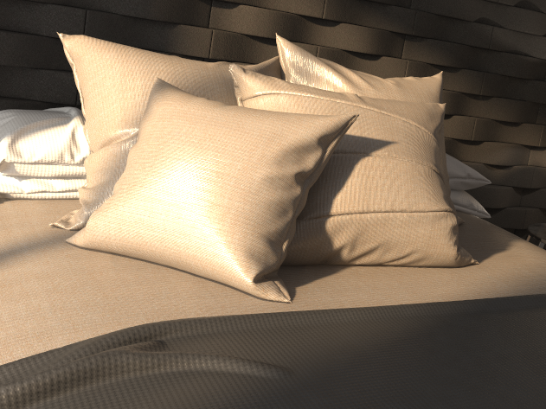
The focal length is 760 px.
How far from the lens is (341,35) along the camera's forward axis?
2811mm

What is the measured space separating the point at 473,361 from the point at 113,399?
61 centimetres

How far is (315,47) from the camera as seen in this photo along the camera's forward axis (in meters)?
2.76

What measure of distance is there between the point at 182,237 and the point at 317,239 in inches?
12.7

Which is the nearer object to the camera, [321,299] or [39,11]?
[321,299]

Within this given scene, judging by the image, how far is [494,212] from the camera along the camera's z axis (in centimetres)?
338

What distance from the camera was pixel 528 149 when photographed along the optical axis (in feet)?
11.1

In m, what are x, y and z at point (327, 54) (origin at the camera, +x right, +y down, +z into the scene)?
(0.20, -0.55, 2.79)

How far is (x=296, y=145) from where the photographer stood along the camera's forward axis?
166cm

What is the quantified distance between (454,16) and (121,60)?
4.96 ft

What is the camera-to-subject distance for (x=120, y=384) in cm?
118

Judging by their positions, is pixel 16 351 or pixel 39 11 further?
pixel 39 11

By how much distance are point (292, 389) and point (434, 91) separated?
1440 millimetres

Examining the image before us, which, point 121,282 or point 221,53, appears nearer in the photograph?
point 121,282

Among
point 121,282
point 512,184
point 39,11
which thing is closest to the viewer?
point 121,282

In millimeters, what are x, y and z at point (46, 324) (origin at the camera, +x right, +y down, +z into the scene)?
(-382, 203, 1417)

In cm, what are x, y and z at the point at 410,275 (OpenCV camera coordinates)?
(33, 17, 184)

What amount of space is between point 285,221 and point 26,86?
1.19m

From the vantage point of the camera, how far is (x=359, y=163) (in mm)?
1818

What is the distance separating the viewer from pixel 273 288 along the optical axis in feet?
5.17

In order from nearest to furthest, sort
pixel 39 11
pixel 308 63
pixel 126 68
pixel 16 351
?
pixel 16 351 → pixel 126 68 → pixel 308 63 → pixel 39 11

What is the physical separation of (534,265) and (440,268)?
324 mm

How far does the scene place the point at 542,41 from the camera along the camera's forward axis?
10.5 feet
